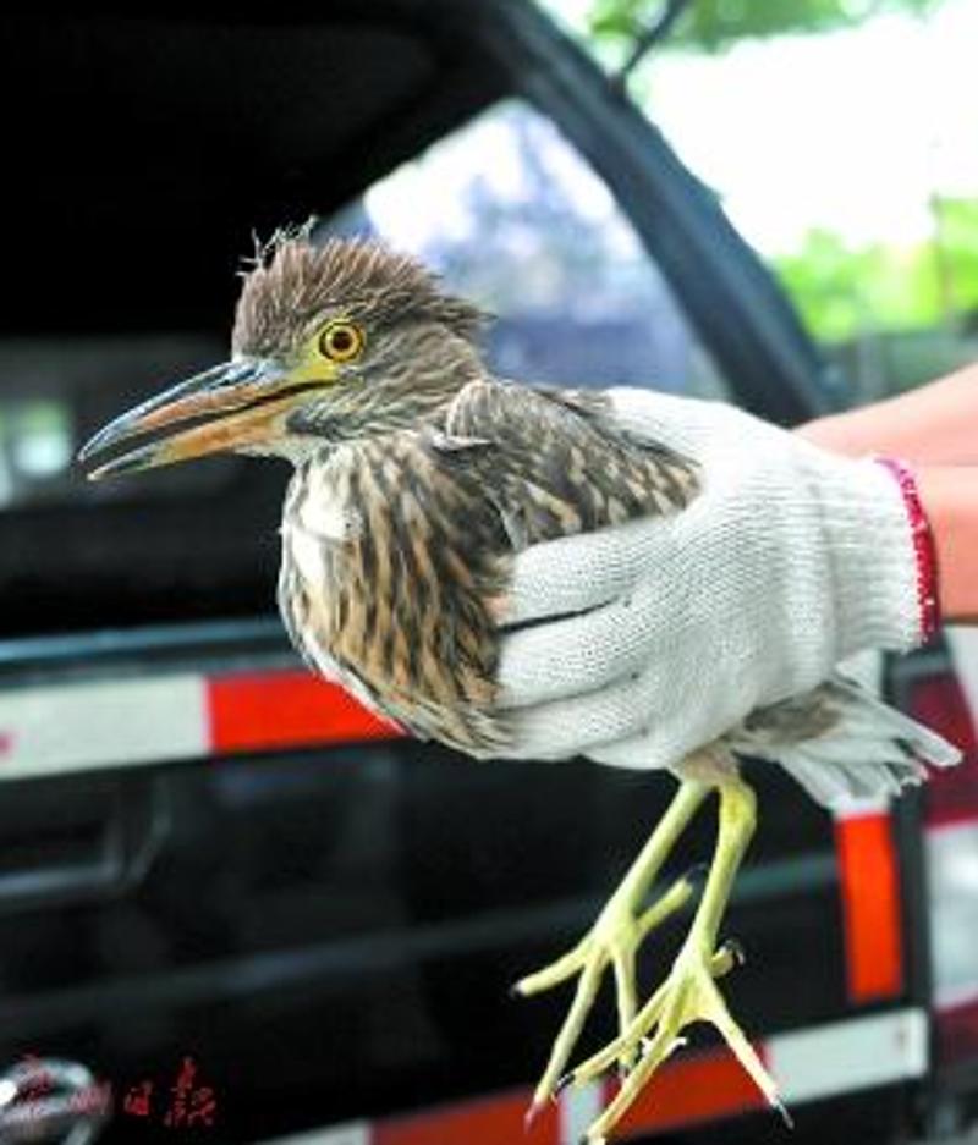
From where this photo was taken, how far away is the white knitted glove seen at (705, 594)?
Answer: 1.08 metres
